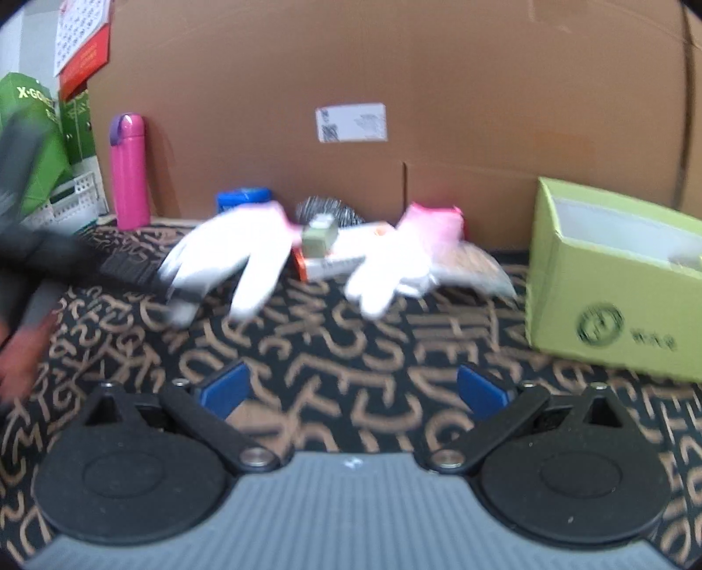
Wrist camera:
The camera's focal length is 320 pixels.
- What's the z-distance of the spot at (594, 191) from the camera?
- 25.5 cm
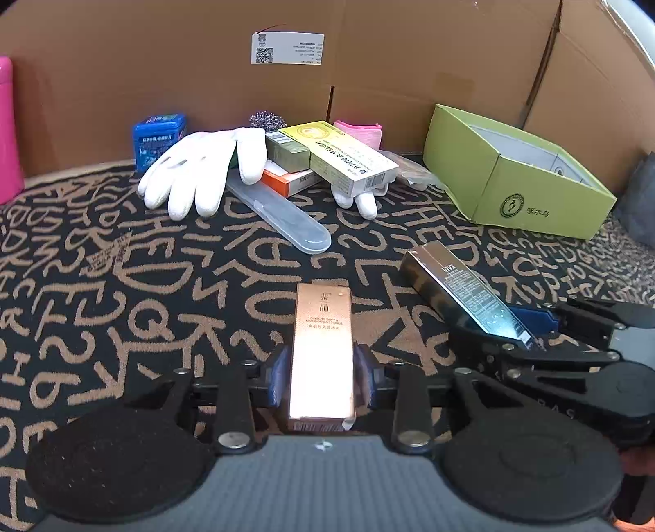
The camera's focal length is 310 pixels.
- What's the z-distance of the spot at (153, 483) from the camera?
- 4.1 cm
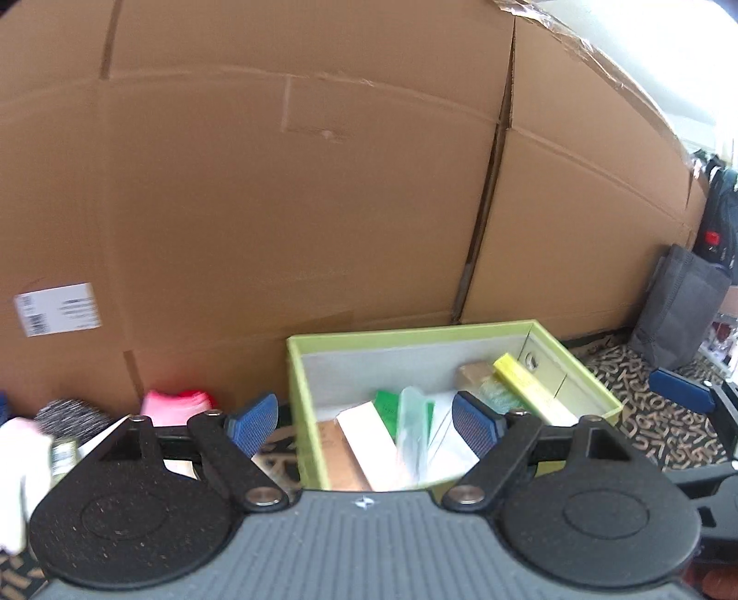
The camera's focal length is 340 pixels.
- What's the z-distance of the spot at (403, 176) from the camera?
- 26.3 cm
